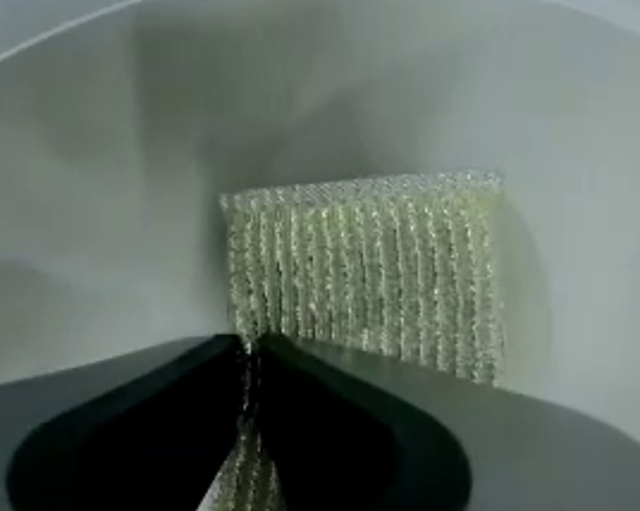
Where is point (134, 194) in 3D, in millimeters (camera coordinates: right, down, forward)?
(-66, -20, 118)

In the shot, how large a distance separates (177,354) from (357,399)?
50 mm

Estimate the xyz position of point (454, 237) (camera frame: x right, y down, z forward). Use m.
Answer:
(0.044, -0.005, 0.119)

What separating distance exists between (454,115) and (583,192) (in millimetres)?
41

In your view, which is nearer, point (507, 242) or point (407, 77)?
point (407, 77)

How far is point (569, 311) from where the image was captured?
10.1 centimetres

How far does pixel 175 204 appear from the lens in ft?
0.414

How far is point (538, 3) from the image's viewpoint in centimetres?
7.1

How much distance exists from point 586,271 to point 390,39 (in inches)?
3.36

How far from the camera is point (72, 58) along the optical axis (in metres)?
0.082

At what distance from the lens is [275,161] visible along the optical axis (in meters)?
0.125

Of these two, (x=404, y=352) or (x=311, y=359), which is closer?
(x=311, y=359)

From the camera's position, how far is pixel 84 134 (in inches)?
3.83

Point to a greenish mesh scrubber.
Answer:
(371, 261)

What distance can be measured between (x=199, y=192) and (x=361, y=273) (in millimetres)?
65

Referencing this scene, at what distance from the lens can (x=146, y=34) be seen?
0.085m

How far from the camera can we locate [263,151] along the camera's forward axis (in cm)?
12.2
